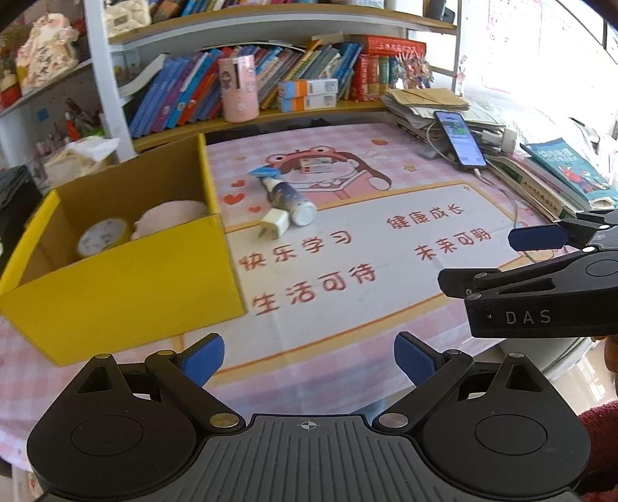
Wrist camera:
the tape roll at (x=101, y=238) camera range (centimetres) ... 31.9
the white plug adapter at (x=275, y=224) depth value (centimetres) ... 33.8
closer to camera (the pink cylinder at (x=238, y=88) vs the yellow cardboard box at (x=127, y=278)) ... yellow cardboard box
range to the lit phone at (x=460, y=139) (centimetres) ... 50.6
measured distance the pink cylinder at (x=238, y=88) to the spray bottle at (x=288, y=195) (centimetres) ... 37.8
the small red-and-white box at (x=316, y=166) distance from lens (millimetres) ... 496
